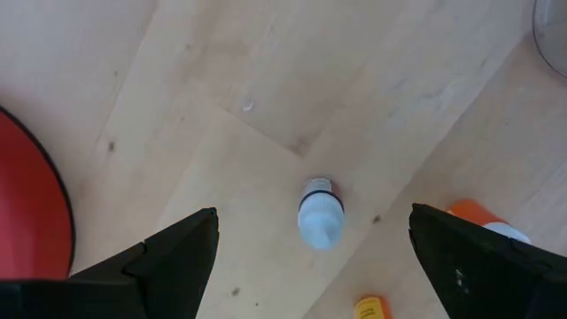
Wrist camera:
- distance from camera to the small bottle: 10 cm
